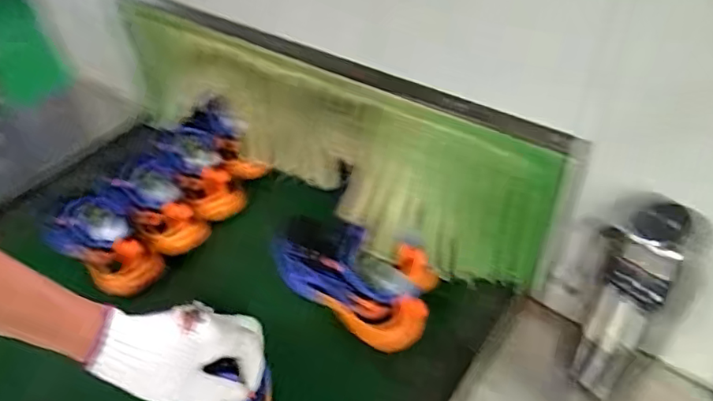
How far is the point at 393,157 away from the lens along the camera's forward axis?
72.2cm

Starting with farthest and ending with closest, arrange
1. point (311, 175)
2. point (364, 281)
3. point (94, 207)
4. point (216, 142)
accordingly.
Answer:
point (216, 142) → point (311, 175) → point (94, 207) → point (364, 281)

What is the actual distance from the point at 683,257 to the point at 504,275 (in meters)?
0.260

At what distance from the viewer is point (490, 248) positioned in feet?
2.218

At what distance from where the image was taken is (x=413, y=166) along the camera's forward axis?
2.303ft

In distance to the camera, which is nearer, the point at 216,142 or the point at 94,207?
the point at 94,207

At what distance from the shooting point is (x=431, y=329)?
0.734 metres

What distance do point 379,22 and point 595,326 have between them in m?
0.431

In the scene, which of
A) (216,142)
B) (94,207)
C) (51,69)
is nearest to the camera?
(94,207)

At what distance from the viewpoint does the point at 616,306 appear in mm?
549

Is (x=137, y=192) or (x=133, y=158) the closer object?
(x=137, y=192)

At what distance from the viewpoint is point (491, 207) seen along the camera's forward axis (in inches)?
25.72

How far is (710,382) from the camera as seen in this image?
623 millimetres

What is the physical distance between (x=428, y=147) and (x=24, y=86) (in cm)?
88.3

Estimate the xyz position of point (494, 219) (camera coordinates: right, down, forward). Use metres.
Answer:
(0.164, 0.023, 0.656)

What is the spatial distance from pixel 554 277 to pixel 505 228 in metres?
0.077

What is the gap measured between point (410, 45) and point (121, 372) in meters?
0.496

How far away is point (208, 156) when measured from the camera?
83.6 centimetres

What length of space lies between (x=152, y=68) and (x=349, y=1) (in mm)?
472

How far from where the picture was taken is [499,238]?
66.3cm

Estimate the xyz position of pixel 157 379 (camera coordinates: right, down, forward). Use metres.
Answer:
(-0.169, 0.152, 0.472)

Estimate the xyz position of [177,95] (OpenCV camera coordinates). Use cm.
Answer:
(-32.5, -19.1, 100.5)

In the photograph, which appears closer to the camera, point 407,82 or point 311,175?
point 407,82
